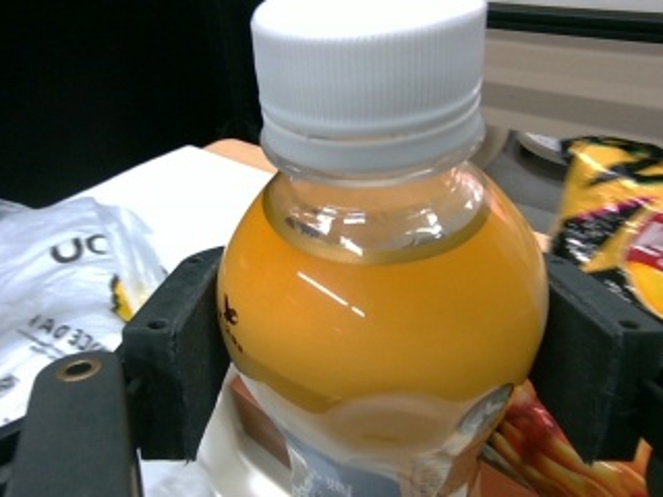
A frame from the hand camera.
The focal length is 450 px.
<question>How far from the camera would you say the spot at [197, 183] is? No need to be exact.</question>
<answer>The distance between the camera and the spot at [197, 183] comes out to 59 centimeters.</answer>
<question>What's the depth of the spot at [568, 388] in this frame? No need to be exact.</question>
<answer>Along the camera's viewing axis, the spot at [568, 388] is 8 centimeters out.</answer>
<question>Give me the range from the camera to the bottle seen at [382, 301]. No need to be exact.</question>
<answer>The range from the camera to the bottle seen at [382, 301] is 6 centimeters.</answer>
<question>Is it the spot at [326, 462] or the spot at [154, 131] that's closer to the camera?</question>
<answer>Of the two, the spot at [326, 462] and the spot at [154, 131], the one nearest the camera is the spot at [326, 462].</answer>
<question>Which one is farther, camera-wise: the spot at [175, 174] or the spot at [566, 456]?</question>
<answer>Depth comparison of the spot at [175, 174] and the spot at [566, 456]: the farther is the spot at [175, 174].</answer>
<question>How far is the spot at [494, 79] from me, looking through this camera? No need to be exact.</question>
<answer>The spot at [494, 79] has a depth from the camera of 135 centimeters.</answer>
